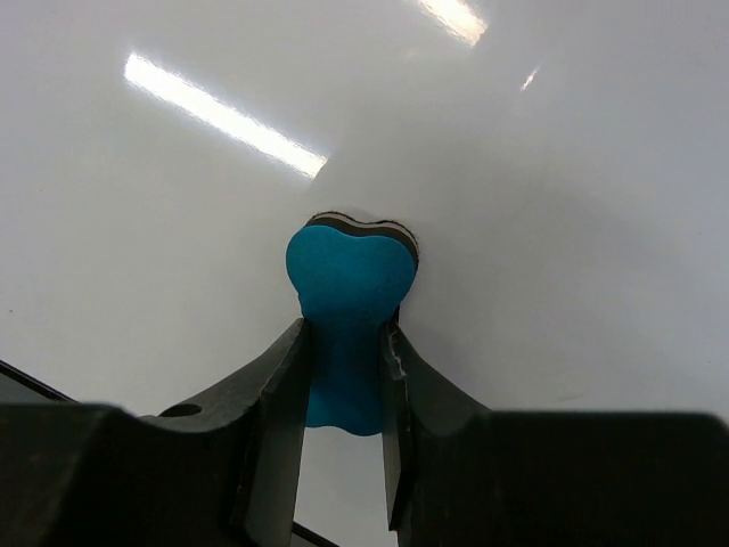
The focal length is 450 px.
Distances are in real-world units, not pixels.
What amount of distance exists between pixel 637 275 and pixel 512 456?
140 millimetres

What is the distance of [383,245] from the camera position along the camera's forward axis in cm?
12.6

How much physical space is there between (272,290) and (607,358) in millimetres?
123

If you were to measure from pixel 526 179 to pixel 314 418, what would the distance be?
10.4 cm

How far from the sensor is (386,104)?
0.137 metres

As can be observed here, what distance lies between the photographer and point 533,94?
0.132m

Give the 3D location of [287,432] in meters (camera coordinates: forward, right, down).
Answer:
(0.097, -0.017, 0.033)

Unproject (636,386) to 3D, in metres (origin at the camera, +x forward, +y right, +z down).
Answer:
(0.160, 0.098, 0.039)

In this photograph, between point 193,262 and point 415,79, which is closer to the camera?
point 415,79

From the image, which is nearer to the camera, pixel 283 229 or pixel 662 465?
pixel 662 465

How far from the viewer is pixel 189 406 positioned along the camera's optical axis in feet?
0.258

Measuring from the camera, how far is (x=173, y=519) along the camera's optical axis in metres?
0.047

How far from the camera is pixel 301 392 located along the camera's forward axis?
117mm

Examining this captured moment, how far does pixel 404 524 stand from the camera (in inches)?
2.82

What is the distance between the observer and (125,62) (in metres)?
0.141

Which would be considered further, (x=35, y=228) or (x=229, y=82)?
(x=35, y=228)

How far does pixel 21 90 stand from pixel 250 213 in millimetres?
86

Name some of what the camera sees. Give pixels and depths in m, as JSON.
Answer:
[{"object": "blue bone-shaped eraser", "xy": [347, 275], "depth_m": 0.129}]
